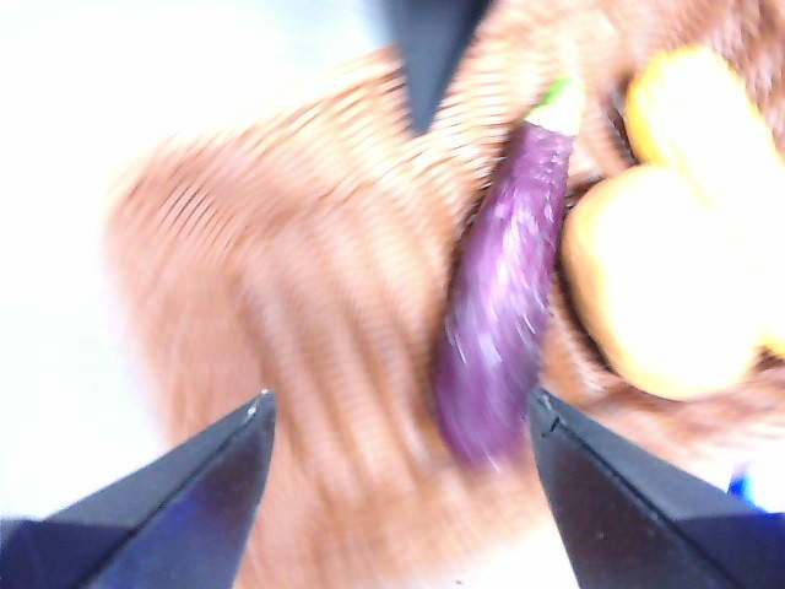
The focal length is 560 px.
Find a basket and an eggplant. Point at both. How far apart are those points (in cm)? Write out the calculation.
Basket: pixel (306, 307), depth ≈ 23.2 cm
Eggplant: pixel (503, 307), depth ≈ 20.8 cm
Gap in the image plane ≈ 7.8 cm
Depth gap = 23.2 - 20.8 = 2.4 cm
Distance = √(gap in the image plane² + depth gap²) = √(7.8² + 2.4²) = 8.2 cm
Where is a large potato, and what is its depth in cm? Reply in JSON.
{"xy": [655, 295], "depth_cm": 20.1}
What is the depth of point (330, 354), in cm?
22.9
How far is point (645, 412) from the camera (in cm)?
22.3
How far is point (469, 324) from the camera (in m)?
0.209
